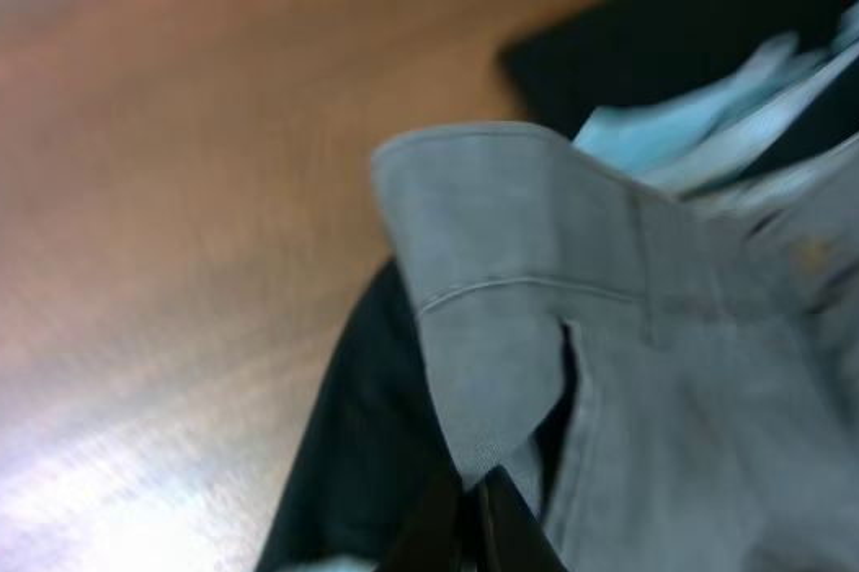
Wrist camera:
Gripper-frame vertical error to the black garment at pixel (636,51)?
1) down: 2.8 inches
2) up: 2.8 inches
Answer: 2
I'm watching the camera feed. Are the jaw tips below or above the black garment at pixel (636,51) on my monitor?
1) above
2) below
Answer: 2
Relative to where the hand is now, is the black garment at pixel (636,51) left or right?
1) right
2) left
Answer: 1
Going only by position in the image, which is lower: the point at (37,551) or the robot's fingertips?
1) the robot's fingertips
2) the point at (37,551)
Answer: 2
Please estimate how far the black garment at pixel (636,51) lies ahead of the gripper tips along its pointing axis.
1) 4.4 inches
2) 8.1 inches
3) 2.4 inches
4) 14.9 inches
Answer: 2
